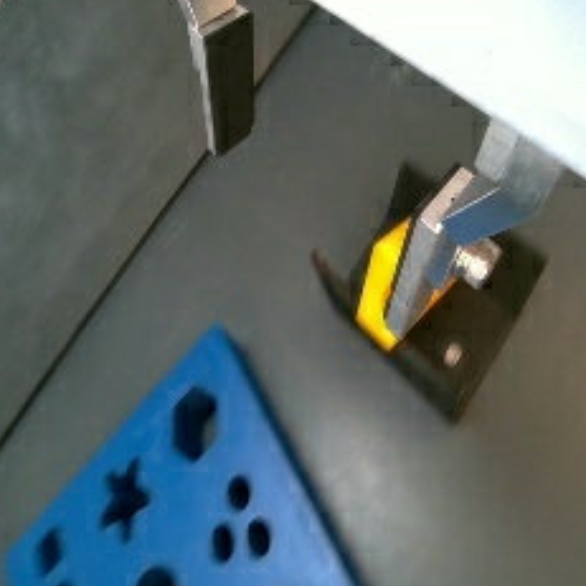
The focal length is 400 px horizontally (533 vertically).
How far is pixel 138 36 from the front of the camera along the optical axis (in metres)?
0.407

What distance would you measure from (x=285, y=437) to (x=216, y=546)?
0.258 ft

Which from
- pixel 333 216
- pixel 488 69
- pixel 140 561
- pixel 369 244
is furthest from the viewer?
pixel 333 216

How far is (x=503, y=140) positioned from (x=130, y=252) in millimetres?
411

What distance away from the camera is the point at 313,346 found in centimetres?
34.5

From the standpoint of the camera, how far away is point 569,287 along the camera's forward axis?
0.298m

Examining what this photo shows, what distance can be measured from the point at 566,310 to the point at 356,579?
209mm

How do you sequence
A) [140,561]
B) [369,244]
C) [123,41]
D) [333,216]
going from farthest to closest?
[123,41], [333,216], [369,244], [140,561]

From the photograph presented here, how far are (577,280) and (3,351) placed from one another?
1.728 ft

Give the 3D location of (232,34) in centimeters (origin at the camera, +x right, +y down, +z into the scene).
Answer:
(-2.2, -7.1, 14.4)

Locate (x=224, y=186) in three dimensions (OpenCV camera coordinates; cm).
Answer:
(-7.5, -8.7, 43.1)

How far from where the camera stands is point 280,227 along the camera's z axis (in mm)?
393

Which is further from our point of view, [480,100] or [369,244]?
[369,244]

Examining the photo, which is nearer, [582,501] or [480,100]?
[480,100]

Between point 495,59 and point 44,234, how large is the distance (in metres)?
0.445

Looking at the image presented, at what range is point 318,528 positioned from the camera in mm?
253

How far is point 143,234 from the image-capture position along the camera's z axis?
1.424 feet

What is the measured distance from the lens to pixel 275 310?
1.203ft

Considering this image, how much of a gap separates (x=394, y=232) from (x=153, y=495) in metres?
0.224

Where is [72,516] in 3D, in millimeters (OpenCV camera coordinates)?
(-175, 133, 308)

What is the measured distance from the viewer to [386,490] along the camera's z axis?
29.3 cm

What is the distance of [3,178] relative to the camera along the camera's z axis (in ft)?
1.262

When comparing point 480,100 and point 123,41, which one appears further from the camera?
point 123,41
